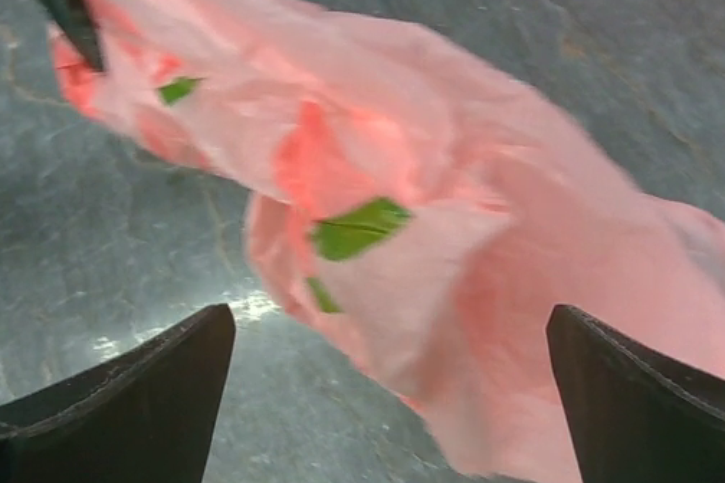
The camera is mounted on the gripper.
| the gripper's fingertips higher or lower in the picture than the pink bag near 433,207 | lower |
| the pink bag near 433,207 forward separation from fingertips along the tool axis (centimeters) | 2.1 |
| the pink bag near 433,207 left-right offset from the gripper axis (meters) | right by 0.011 |
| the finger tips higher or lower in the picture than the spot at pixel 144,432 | higher |
